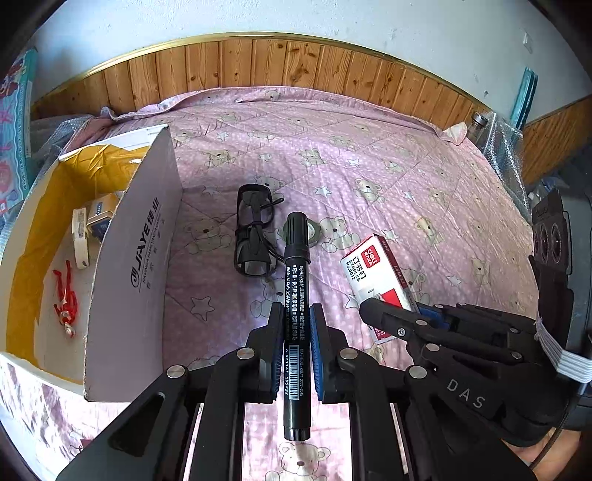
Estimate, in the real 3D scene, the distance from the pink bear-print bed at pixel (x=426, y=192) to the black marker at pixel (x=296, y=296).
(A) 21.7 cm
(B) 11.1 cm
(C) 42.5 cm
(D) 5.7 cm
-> (C) 42.5 cm
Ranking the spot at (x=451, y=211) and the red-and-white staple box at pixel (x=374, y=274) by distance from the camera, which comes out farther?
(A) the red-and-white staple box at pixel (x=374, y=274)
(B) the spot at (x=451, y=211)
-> (B) the spot at (x=451, y=211)
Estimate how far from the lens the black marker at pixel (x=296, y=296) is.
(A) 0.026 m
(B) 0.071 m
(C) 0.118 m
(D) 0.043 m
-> (C) 0.118 m
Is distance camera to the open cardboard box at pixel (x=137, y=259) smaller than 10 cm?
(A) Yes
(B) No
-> (B) No
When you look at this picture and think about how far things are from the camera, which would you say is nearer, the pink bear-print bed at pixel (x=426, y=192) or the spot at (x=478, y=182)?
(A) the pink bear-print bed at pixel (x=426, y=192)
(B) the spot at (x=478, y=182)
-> (A) the pink bear-print bed at pixel (x=426, y=192)
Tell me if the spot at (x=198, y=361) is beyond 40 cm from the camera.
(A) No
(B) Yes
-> (A) No
